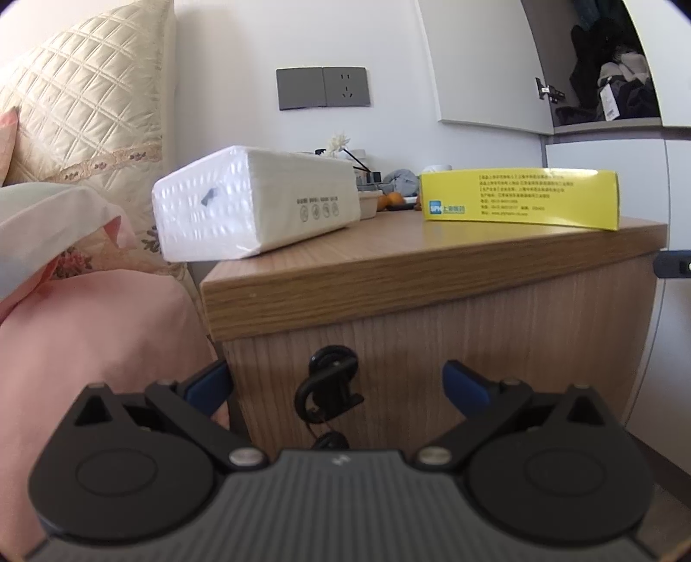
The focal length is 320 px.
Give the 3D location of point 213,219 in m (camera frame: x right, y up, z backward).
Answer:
(-0.069, 0.036, -0.156)

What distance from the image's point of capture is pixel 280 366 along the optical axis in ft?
0.439

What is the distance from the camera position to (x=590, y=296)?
177 millimetres

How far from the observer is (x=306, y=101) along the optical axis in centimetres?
50.1

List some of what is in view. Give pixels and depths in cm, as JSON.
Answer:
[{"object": "black drawer handle", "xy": [331, 385], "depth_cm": 12.4}, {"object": "wooden nightstand", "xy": [432, 277], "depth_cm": 13.4}]

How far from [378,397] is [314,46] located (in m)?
0.606

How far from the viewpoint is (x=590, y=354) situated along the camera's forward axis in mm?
196

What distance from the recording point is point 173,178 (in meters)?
0.163

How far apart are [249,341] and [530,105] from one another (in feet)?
2.646

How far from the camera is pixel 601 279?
17.6 centimetres

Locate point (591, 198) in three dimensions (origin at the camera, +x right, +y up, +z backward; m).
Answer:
(0.162, 0.058, -0.157)

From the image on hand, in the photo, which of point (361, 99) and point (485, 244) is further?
point (361, 99)

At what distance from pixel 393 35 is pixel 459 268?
62.5 centimetres

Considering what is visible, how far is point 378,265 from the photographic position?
127 millimetres

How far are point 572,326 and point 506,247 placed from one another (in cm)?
10.0

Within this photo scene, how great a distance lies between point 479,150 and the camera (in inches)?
23.88

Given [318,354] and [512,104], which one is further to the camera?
[512,104]

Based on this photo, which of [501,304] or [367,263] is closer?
[367,263]
